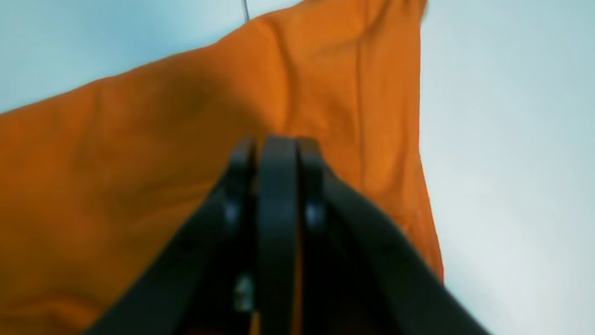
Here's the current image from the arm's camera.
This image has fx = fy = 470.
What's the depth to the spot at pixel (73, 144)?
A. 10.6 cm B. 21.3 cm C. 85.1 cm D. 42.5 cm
B
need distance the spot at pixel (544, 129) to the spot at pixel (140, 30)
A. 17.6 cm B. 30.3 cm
A
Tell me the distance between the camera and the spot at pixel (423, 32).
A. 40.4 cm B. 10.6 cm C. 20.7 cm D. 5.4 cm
C
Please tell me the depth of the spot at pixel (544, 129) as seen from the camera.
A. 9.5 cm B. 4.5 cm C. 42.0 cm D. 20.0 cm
D
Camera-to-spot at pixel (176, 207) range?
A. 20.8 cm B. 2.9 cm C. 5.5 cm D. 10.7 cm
A
